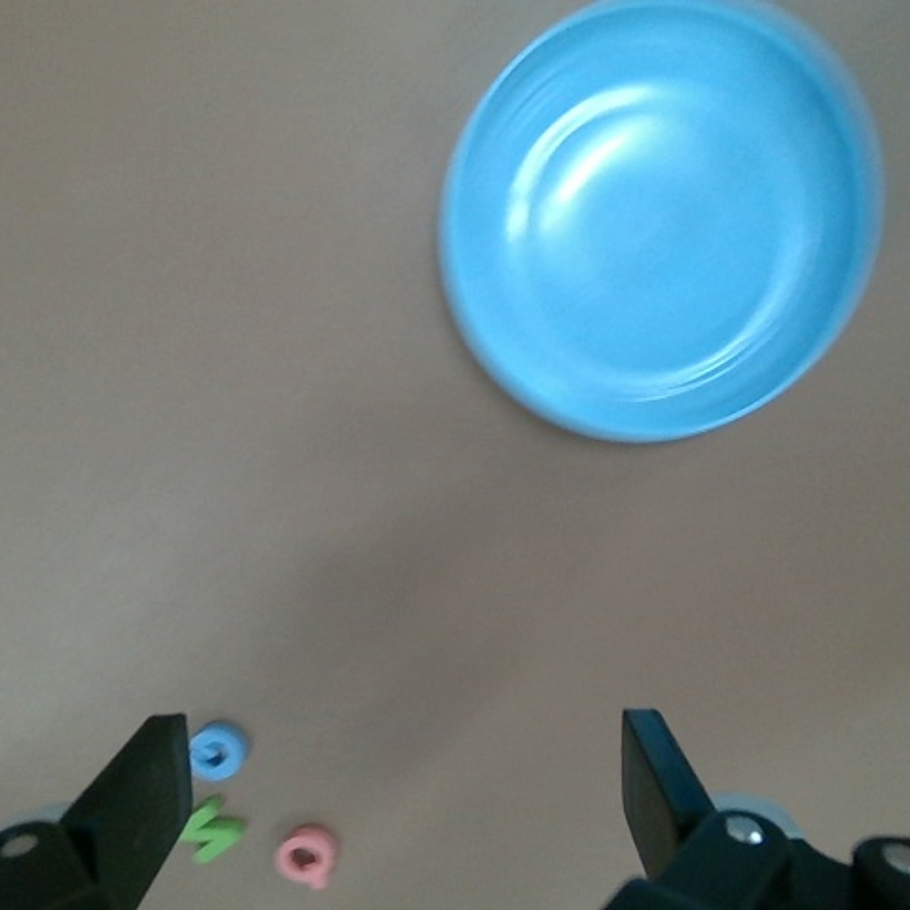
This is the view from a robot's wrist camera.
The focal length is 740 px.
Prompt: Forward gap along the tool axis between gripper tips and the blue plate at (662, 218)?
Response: 20.8 cm

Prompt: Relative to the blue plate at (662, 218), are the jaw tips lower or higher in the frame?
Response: lower

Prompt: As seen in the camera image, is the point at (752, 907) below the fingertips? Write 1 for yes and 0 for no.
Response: 1

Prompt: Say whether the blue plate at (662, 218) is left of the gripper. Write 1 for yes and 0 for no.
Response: 0

